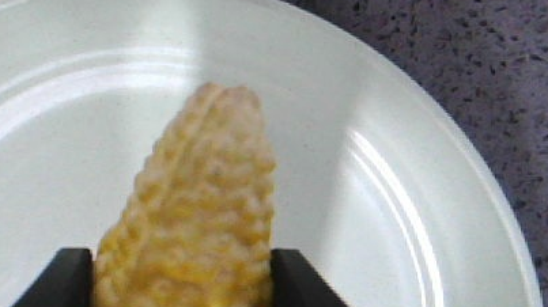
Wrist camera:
[request] How far away does the cob sit from the point where this was shot, in cm?
[reply] 10.2 centimetres
